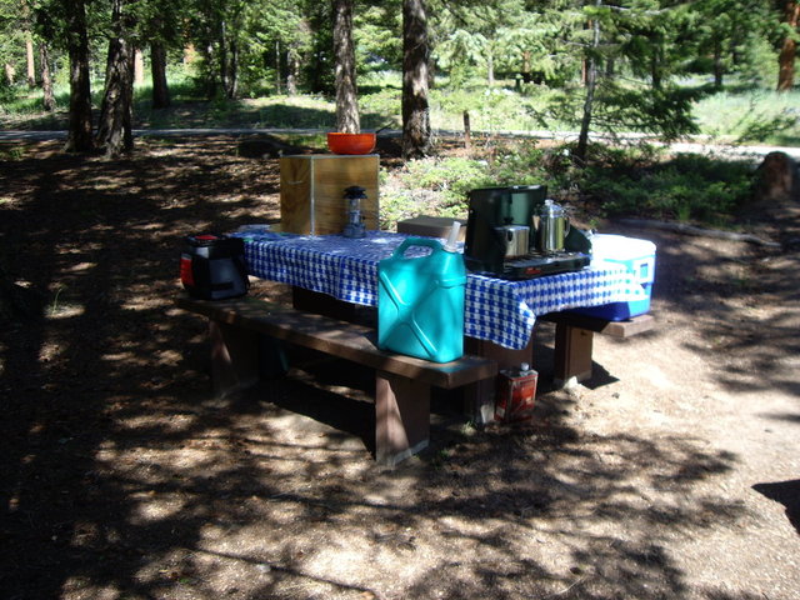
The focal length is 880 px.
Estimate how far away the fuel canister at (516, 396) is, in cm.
447.2
